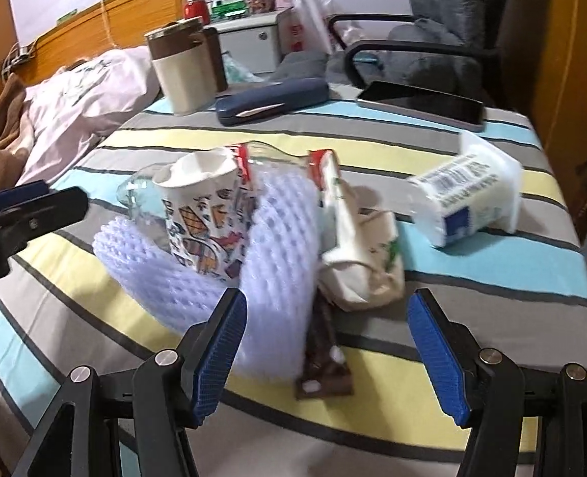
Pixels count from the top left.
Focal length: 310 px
(1) depth of the spot at x=433, y=416
Give it in inches.
Solution: Around 4.8 inches.
(2) distance from camera to the spot at x=579, y=280, in inches?
Solution: Around 5.8 inches.
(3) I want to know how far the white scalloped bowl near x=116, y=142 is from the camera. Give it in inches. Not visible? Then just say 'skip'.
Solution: skip
(4) What is the Euclidean distance between the spot at x=423, y=272 and the striped table near x=400, y=393, in inches? Not visible? Then just say 'skip'.
Solution: Around 3.0 inches.
(5) Locate a crumpled wrapper with one point. Not visible? Then just say 'skip'.
Solution: x=362, y=252
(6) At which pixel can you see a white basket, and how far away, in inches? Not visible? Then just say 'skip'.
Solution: skip
